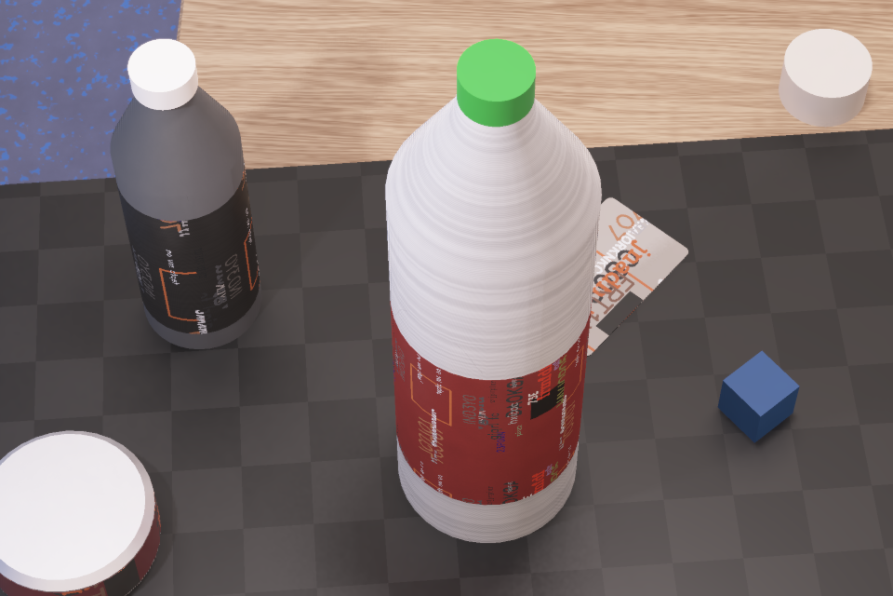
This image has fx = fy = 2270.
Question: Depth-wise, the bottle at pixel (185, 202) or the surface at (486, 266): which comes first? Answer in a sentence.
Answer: Pretty sure it's the surface at (486, 266).

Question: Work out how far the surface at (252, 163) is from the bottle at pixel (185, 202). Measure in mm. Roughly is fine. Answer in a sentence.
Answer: I get 176 mm.

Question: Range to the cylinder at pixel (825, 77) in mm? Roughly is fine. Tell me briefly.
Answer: Close to 1214 mm.

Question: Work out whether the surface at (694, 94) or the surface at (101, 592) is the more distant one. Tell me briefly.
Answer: Probably the surface at (694, 94).

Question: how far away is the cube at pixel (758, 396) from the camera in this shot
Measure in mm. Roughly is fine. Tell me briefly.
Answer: Roughly 1107 mm.

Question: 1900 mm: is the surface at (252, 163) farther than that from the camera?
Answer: no

